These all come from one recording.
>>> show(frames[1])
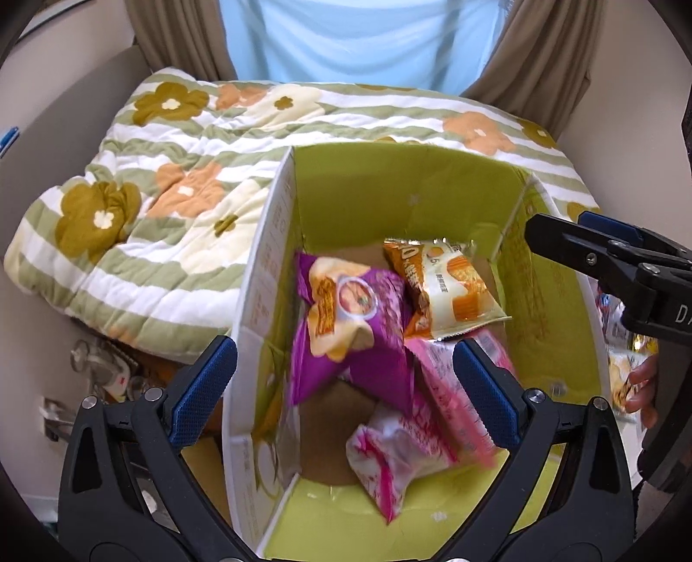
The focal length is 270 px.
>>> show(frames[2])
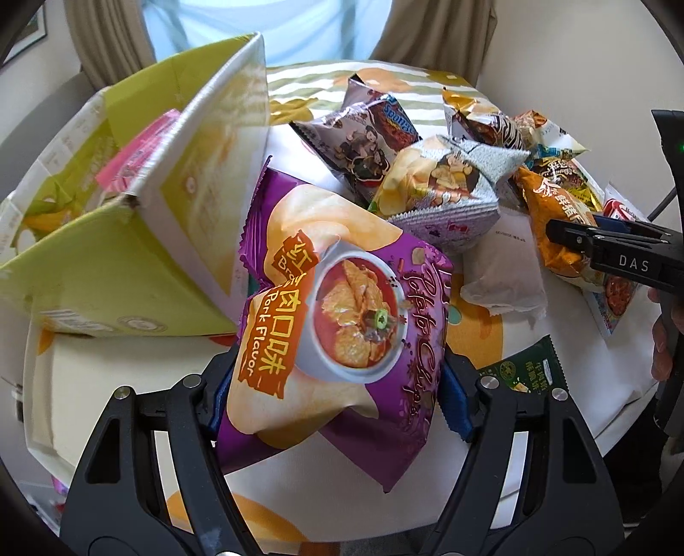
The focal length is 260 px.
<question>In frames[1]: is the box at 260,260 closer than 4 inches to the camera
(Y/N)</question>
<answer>N</answer>
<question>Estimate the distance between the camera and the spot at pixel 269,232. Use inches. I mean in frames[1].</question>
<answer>7.4 inches</answer>
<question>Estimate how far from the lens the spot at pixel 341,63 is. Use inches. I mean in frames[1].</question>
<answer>39.9 inches</answer>
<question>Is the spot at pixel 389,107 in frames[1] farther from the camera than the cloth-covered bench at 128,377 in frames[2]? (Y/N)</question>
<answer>Y</answer>
